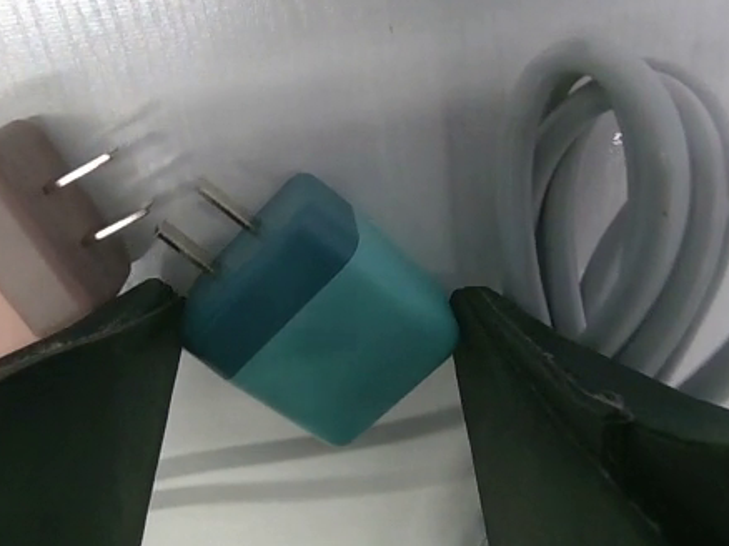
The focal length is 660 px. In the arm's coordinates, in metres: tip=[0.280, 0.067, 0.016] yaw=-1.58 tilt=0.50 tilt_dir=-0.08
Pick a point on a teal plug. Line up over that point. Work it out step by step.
Teal plug: pixel (315, 315)
Going straight down, the gripper lands at: (315, 296)
Error right in the picture ≈ 0.000 m
Error up in the picture ≈ 0.007 m (measured parallel to the ground, though from here the point appears below the landing spot)
Picture right, in the arm's axes = (cos(yaw), sin(yaw)) = (cos(-1.58), sin(-1.58)) = (-0.009, -1.000)
Picture up, in the arm's axes = (-sin(yaw), cos(yaw)) = (1.000, -0.009)
Move = error right * picture right + error up * picture up = 0.000 * (-0.009, -1.000) + 0.007 * (1.000, -0.009) = (0.007, 0.000) m
Goal = tip + move = (0.280, 0.067) + (0.007, 0.000) = (0.287, 0.067) m
Length of the move = sqrt(0.007^2 + 0.000^2) = 0.007 m
Lined up before moving (within 0.02 m)? 0.007 < 0.02, so yes
